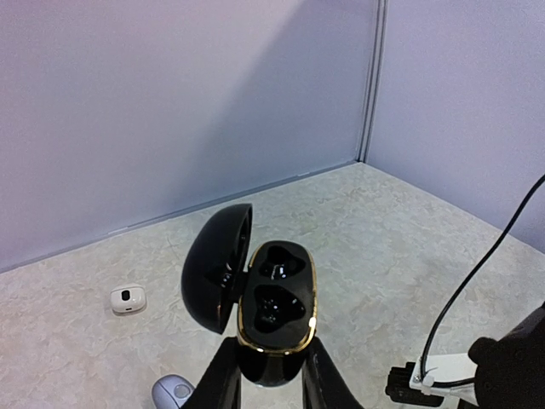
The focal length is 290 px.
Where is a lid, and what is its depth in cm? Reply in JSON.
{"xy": [213, 274], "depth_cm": 7.5}
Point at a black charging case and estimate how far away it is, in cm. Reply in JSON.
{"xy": [273, 293], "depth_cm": 8.5}
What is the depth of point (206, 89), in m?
0.55
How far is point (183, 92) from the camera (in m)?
0.52
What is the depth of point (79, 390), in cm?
24.1
